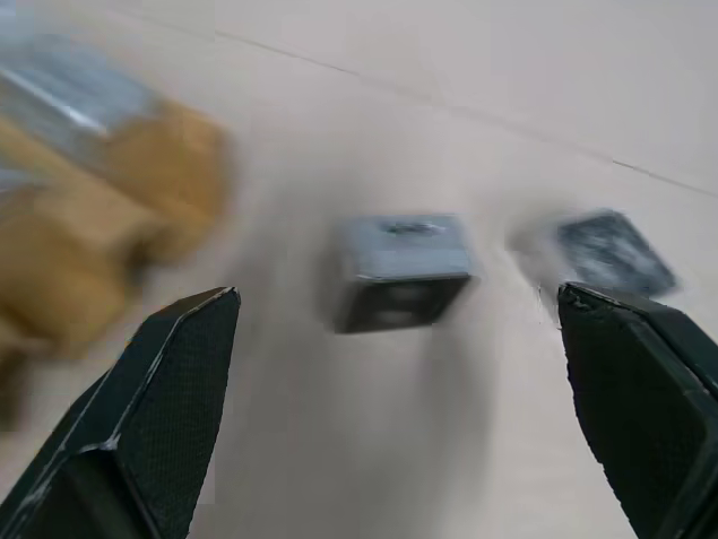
how far apart point (633, 413) and point (84, 218)
[a] 9.6 inches [b] 5.7 inches
Answer: b
how far apart point (675, 461) and point (175, 344)
[a] 11.3 inches [b] 4.6 inches [c] 7.2 inches [d] 2.9 inches
Answer: d
how far apart point (150, 362) and point (438, 225)
[a] 2.1 inches [b] 4.3 inches
Answer: b
